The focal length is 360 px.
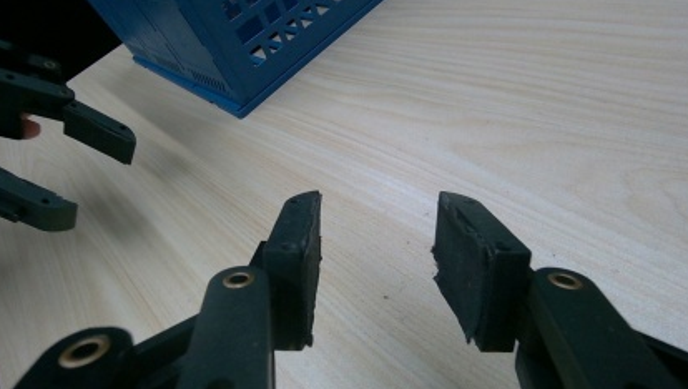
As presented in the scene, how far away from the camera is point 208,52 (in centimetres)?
23.9

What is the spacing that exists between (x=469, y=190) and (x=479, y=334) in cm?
10.5

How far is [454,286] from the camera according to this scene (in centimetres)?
8.6

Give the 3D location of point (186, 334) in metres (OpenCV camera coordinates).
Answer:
(-0.028, 0.025, 0.064)

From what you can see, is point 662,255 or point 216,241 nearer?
point 662,255

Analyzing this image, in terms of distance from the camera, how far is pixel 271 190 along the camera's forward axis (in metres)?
0.214

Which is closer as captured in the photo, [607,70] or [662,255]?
[662,255]

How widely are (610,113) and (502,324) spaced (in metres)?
0.153

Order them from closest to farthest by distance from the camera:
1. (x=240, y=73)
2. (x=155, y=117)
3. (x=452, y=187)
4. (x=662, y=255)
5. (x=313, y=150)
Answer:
(x=662, y=255) → (x=452, y=187) → (x=313, y=150) → (x=240, y=73) → (x=155, y=117)

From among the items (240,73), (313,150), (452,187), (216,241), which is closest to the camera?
(452,187)

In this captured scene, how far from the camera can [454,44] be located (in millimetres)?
248

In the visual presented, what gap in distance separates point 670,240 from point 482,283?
0.359 ft

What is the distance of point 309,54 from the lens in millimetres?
291

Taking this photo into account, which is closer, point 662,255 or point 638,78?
point 662,255

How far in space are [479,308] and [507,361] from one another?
67mm

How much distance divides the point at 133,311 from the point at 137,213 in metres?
0.076

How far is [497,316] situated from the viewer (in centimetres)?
7.3

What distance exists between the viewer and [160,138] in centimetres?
29.3

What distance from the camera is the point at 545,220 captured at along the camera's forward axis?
150 mm

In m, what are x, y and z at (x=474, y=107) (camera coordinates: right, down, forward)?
(0.074, -0.050, 0.204)

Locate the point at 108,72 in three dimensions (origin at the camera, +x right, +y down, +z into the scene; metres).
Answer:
(-0.280, -0.146, 0.430)

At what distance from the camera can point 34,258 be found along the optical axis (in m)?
0.244

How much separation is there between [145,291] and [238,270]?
0.156 meters
